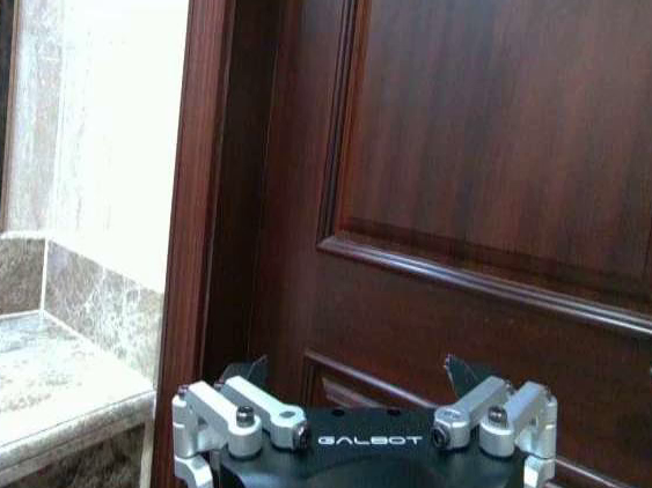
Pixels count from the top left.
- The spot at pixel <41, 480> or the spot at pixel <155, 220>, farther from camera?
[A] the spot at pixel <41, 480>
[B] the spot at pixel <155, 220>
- [B] the spot at pixel <155, 220>
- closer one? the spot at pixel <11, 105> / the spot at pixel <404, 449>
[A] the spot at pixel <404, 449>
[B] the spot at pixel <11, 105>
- [A] the spot at pixel <404, 449>
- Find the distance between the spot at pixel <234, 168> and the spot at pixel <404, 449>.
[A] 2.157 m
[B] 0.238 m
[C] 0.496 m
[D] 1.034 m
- [C] 0.496 m
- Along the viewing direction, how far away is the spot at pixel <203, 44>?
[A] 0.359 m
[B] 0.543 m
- [B] 0.543 m
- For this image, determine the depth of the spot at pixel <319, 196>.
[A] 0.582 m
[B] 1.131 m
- [A] 0.582 m
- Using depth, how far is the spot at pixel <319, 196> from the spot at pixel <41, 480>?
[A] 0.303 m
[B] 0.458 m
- [B] 0.458 m
